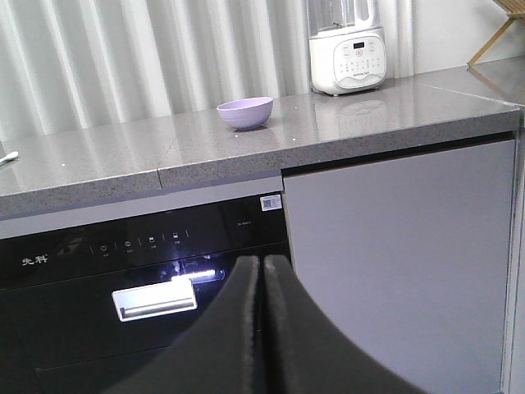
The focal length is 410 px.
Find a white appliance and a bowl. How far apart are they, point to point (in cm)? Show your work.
White appliance: at (347, 36), depth ≈ 113.1 cm
Bowl: at (244, 114), depth ≈ 91.5 cm
Gap across the image ≈ 36.9 cm
Depth gap = 113.1 - 91.5 = 21.6 cm
Distance = √(gap across the image² + depth gap²) = √(36.9² + 21.6²) = 42.8 cm
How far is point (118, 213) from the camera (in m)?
0.80
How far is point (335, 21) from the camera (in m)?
1.25
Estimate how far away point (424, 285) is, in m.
0.91
